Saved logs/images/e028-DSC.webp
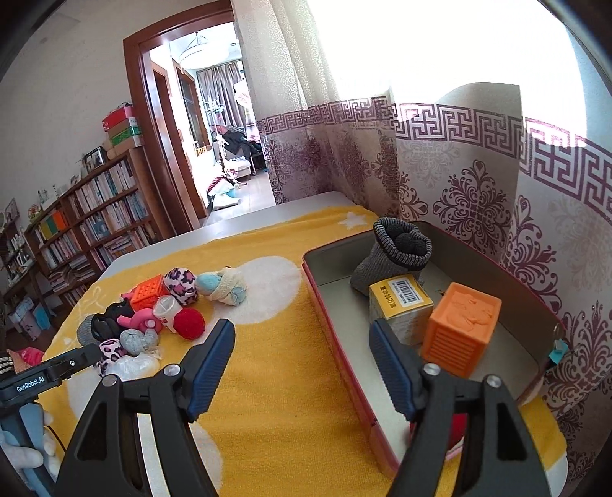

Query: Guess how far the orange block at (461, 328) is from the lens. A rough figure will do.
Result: 138 mm
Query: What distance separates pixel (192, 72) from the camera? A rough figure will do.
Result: 3141 mm
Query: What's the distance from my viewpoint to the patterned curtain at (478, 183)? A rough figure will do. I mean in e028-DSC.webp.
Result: 235 mm
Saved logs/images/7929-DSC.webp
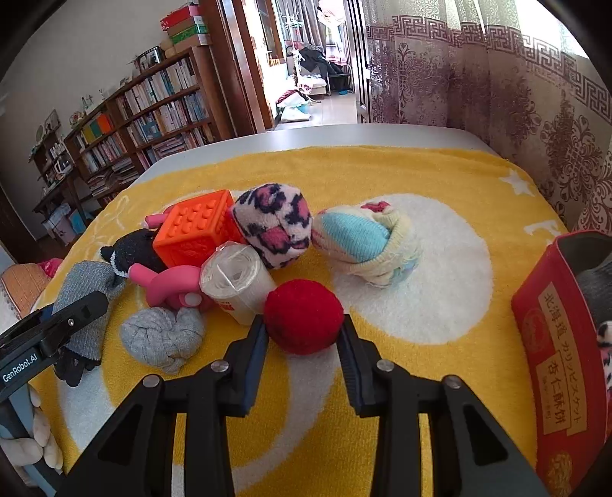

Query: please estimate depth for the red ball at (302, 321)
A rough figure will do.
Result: 103 mm
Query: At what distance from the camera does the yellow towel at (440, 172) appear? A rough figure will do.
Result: 235 mm
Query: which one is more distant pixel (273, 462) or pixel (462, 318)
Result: Pixel (462, 318)
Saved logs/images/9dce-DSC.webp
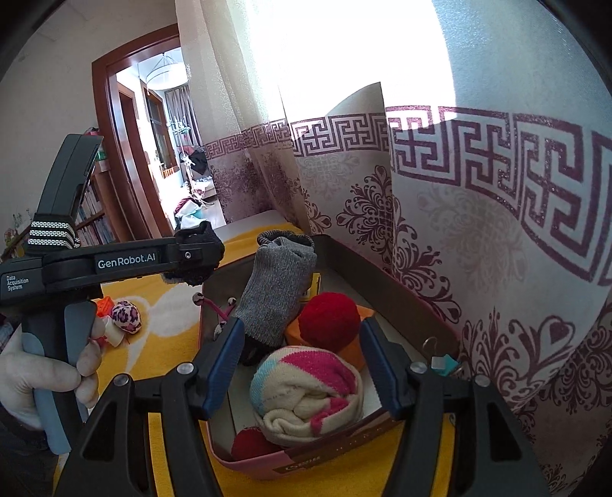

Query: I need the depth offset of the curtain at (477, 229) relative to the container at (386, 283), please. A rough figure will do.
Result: -99 mm
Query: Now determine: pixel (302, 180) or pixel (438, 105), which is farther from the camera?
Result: Pixel (302, 180)
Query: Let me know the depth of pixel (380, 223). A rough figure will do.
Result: 318 mm
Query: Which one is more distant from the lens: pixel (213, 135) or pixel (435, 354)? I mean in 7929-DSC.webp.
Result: Pixel (213, 135)
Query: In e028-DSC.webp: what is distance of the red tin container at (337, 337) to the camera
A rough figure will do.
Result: 158 mm
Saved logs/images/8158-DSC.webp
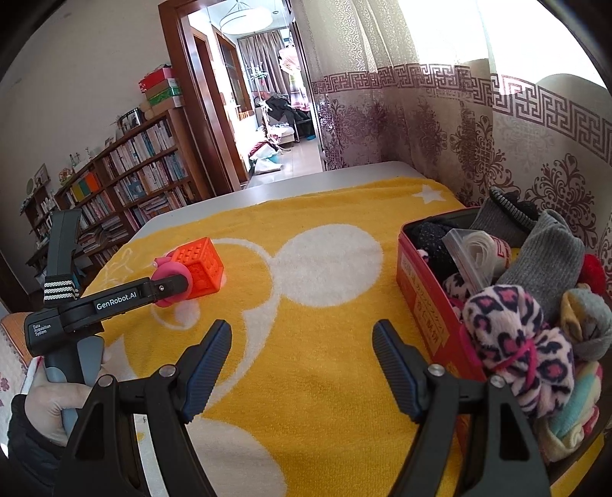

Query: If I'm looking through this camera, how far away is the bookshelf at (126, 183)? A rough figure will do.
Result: 1390 mm
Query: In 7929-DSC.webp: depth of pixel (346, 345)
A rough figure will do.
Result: 94 mm
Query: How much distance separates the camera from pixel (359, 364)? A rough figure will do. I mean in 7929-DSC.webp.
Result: 79 mm
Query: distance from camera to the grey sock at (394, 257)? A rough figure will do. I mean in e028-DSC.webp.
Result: 191 mm
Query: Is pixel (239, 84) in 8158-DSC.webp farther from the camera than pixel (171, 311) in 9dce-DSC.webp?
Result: Yes
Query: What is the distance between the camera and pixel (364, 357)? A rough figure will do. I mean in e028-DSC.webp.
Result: 201 mm
